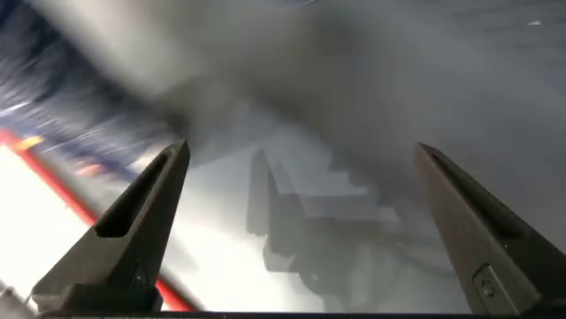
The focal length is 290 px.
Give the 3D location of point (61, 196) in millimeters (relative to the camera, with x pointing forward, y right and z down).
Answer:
(230, -176, 30)

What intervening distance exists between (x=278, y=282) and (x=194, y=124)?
0.142m

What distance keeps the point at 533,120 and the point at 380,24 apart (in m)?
0.151

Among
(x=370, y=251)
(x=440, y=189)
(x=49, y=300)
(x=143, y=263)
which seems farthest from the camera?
(x=370, y=251)

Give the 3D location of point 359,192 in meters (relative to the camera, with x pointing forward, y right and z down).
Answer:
(0.220, 0.059, 0.026)

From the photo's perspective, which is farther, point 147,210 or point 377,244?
point 377,244

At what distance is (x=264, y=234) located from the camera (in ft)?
0.702

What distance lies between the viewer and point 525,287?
6.6 cm

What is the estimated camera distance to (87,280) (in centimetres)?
6.4

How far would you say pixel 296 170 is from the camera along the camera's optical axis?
228 millimetres

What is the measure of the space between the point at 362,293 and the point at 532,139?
0.604 ft

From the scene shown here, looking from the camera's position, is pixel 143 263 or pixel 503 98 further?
pixel 503 98

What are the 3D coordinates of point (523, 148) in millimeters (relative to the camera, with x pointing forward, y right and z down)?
(227, 192, -8)

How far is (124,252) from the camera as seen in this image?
0.072 m

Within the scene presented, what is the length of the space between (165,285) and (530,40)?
36.2cm

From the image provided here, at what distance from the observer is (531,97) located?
0.240 metres

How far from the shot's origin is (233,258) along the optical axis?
210 millimetres

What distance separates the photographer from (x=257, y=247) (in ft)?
0.693

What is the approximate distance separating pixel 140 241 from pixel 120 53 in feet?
0.796

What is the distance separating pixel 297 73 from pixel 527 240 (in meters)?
0.209

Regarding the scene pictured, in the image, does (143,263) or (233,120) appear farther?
(233,120)

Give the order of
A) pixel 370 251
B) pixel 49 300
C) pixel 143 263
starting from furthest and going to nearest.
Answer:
pixel 370 251, pixel 143 263, pixel 49 300

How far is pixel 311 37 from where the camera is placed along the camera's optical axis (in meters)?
0.263
